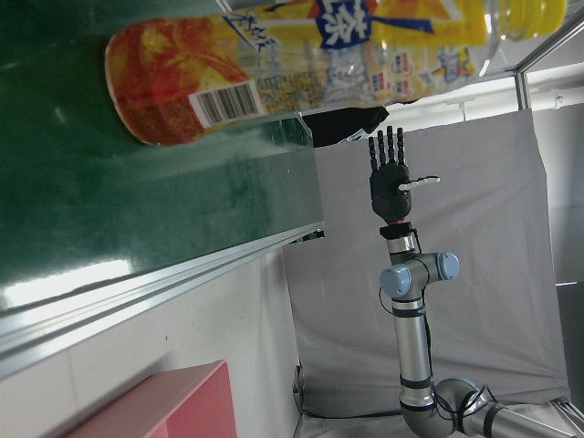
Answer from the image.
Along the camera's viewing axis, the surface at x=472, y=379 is one hundred forty-five centimetres out.
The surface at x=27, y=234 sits fourteen centimetres from the camera.
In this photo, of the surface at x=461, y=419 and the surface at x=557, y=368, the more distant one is the surface at x=557, y=368.
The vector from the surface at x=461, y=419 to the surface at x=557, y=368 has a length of sixty centimetres.
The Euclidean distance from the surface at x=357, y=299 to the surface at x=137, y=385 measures one hundred nine centimetres.
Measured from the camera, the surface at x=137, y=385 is fifty-four centimetres away.
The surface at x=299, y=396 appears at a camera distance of one hundred forty-five centimetres.
